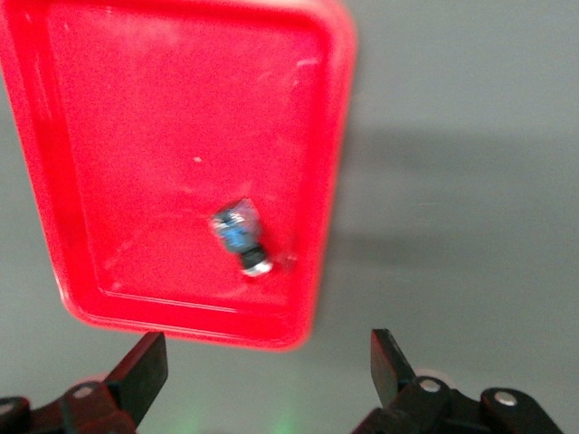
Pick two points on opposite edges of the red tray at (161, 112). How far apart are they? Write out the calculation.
Physical span ≈ 27.6 cm
Edges: (30, 174), (335, 174)
Span in pixels = 335 - 30 = 305 px
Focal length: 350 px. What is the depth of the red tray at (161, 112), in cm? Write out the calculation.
Distance = focal length × physical span / span in pixels = 350 × 27.6 / 305 = 31.7 cm
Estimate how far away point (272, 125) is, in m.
0.298
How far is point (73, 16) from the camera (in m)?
0.274
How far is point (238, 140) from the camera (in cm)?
30.7
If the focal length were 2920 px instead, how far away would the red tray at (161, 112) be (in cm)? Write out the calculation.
Distance = focal length × physical span / span in pixels = 2920 × 27.6 / 305 = 264.2 cm
